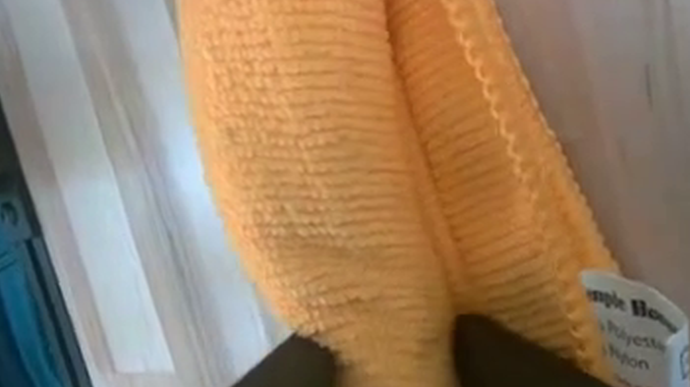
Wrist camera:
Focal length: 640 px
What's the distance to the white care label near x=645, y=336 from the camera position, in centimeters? 8.1 centimetres
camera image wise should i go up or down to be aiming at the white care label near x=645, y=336 up
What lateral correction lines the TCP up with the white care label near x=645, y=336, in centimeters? right 2.9 centimetres
